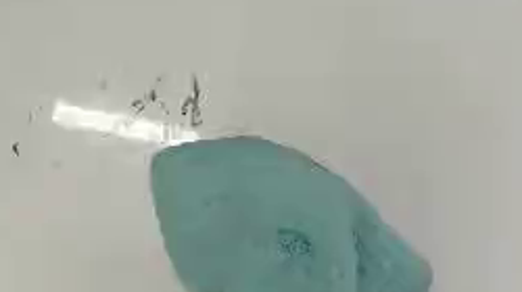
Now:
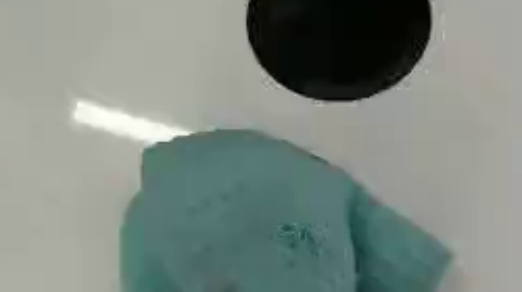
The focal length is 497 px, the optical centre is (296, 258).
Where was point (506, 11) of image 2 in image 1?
out of view
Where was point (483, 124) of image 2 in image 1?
out of view
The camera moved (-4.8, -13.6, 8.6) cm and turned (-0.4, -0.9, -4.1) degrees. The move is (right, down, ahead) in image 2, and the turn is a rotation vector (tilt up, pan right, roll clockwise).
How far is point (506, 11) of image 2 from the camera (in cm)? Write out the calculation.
In image 1: out of view, so can't triangulate
Depth ≈ 23.9 cm
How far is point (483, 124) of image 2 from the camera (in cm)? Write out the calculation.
In image 1: out of view, so can't triangulate
Depth ≈ 22.8 cm
